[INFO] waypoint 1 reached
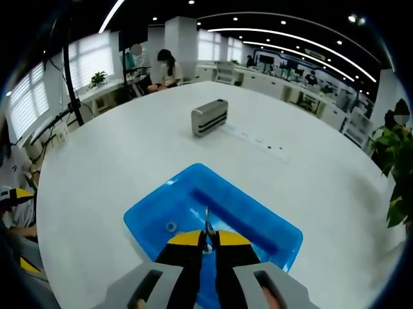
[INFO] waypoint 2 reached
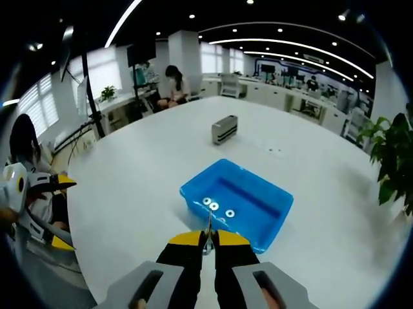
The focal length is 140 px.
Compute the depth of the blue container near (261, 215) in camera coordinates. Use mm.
approx. 228mm

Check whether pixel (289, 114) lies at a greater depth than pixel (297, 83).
no

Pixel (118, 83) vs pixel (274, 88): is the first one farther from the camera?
yes

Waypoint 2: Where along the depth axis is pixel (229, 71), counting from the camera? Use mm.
approx. 5226mm

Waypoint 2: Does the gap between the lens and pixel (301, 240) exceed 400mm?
no

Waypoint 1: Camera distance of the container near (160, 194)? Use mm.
approx. 151mm

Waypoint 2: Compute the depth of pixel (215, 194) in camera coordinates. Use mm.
approx. 274mm

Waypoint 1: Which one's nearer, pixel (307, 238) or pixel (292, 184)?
pixel (307, 238)

